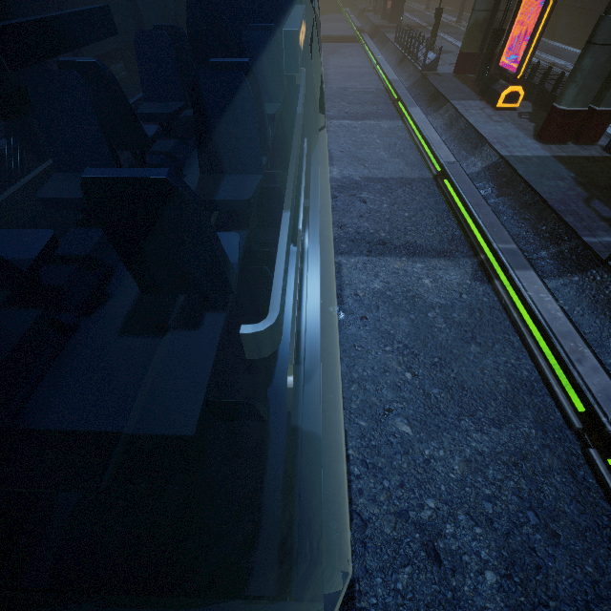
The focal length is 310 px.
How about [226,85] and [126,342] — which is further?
[226,85]

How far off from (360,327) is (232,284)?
19.5 ft

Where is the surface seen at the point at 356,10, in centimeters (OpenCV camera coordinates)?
(849, -4896, 5078)

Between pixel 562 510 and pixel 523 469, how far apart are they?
683 mm

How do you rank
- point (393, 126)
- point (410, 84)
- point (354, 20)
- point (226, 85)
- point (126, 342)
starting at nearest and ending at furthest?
point (126, 342)
point (226, 85)
point (393, 126)
point (410, 84)
point (354, 20)

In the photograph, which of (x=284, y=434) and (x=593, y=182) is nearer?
(x=284, y=434)

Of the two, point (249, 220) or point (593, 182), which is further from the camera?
point (593, 182)

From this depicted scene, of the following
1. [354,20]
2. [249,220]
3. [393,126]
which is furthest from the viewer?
[354,20]

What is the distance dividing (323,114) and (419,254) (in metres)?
13.1

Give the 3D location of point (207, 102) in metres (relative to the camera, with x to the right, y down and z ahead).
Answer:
(-0.72, -1.49, 2.25)

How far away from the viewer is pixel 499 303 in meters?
7.83

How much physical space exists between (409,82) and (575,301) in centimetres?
2032

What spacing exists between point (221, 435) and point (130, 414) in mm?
1789

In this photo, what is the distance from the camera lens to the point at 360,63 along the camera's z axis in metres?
26.7

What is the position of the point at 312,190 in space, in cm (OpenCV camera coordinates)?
(12, -198, 527)

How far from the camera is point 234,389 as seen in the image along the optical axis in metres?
3.21

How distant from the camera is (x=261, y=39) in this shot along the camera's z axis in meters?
3.48

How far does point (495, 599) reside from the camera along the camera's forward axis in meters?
4.18

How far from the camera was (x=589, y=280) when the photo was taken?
7406 millimetres

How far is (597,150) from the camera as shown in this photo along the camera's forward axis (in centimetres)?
1155

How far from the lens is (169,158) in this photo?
3.58 metres

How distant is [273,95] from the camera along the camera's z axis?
3.78 m

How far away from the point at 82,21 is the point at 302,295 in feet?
12.5
